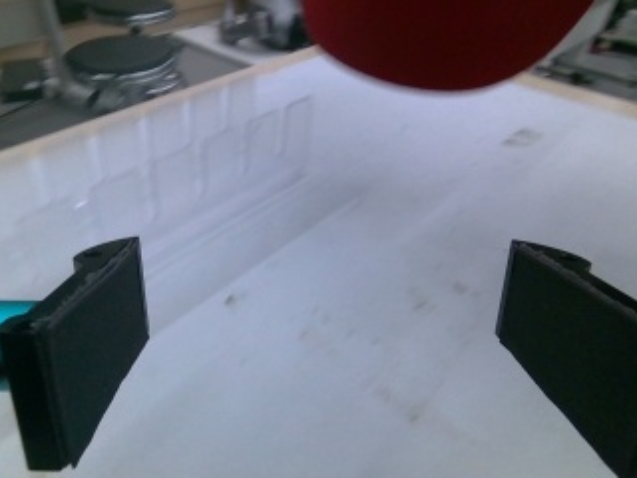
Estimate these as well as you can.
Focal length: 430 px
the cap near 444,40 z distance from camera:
8.2 inches
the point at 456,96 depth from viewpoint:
20.6 inches
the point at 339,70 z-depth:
22.3 inches
